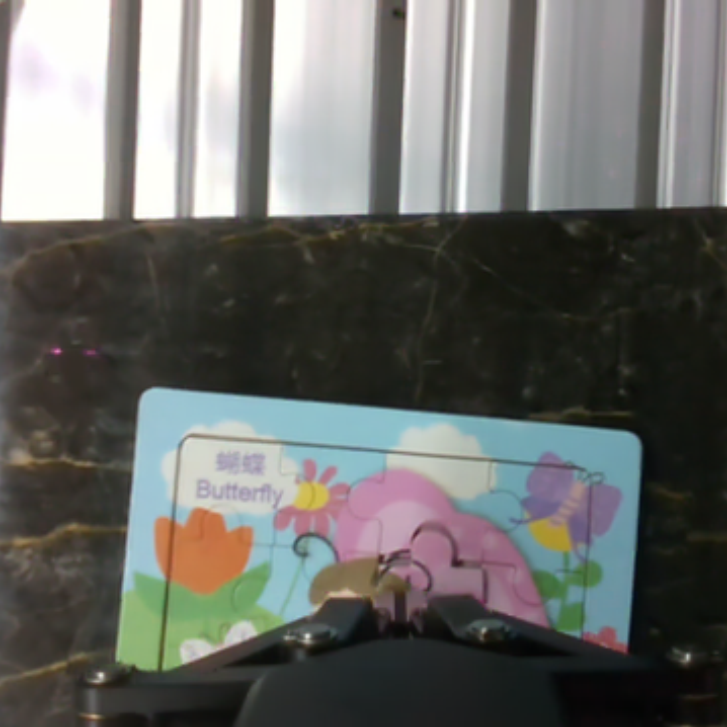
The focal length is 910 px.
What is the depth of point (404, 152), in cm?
27.4
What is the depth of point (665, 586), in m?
0.27
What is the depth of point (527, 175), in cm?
27.4
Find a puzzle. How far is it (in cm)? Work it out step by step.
Position in the image: (310, 503)
Edges: (130, 527), (632, 571)
Apparent size = √((632 − 130)² + (571 − 527)²) = 504 px
Physical size ≈ 14.7 cm
Distance from the camera = focal length × physical size ÷ apparent size = 910 × 14.7 ÷ 504 = 26.5 cm
